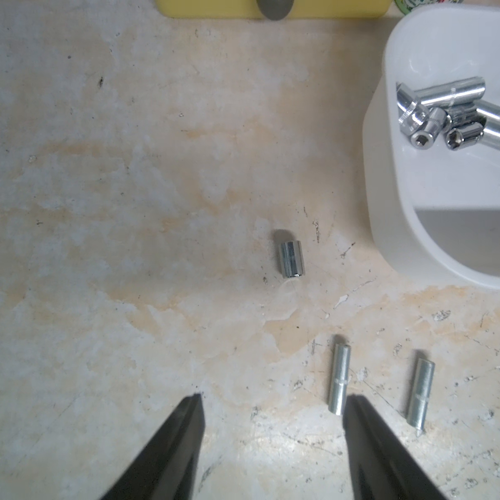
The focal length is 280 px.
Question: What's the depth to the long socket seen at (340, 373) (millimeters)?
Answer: 211

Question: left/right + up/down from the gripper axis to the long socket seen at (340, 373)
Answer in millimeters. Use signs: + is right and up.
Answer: [45, -85]

